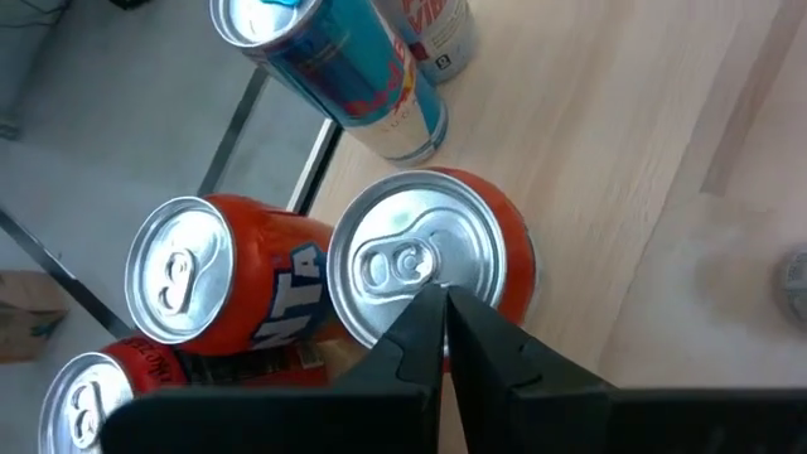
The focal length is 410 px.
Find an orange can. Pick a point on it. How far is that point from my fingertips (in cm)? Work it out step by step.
Where the fingertips would meet: pixel (445, 302), depth ≈ 11.0 cm
Orange can: pixel (228, 296), depth ≈ 13.9 cm
Forward = object depth - fingertip depth = 13.9 - 11.0 = 2.9 cm
Right of the fingertips ≈ -7.1 cm
Down from the fingertips ≈ 0.4 cm
Straight-line distance = √(forward² + right² + down²) = √(2.9² + (-7.1)² + 0.4²) = 7.7 cm
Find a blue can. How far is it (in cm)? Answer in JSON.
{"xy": [325, 44], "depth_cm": 14.3}
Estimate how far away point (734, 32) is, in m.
0.204
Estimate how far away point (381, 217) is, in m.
0.126
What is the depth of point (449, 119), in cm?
25.2
